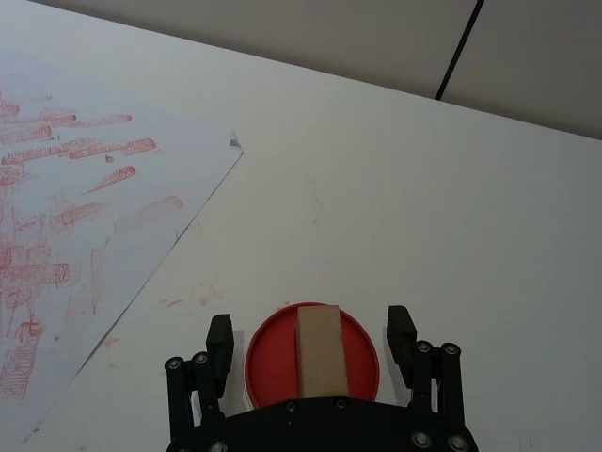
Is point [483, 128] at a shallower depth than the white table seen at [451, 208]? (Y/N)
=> N
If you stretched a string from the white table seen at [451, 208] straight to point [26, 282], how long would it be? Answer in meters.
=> 0.265 meters
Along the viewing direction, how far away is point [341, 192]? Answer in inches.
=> 10.1 inches
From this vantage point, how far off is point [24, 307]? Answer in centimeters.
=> 19.3 centimeters
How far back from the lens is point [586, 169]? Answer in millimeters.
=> 291 millimeters
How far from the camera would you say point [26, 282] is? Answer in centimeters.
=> 20.0 centimeters
